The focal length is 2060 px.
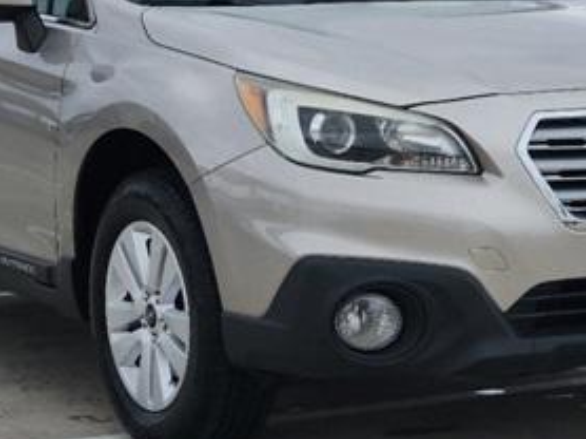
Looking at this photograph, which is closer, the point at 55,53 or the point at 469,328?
the point at 469,328

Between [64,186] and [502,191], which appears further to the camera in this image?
[64,186]

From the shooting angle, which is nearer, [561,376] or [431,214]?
[431,214]

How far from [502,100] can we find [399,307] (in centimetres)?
60

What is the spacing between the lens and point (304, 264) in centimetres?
526

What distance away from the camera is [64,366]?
734 cm

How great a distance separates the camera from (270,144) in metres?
5.38

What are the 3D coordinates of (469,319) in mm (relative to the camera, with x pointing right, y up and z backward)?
(447, -254, -5257)

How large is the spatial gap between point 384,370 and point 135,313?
90cm

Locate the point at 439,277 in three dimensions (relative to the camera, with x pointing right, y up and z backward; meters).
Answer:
(0.37, -0.15, -5.22)

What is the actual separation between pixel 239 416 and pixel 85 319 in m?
0.80

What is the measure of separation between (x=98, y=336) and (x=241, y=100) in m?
1.00

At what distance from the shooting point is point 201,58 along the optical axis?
568 centimetres

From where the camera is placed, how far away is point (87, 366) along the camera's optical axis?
7344 millimetres

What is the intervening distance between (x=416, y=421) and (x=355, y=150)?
50.4 inches

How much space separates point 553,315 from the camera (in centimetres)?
535

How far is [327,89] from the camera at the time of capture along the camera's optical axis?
5377mm

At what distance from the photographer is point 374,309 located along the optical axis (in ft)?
17.4

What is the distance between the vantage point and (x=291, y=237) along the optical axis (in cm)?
528

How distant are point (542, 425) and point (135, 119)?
1563 mm

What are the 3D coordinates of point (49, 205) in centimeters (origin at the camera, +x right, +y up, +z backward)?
(-74, 4, -631)
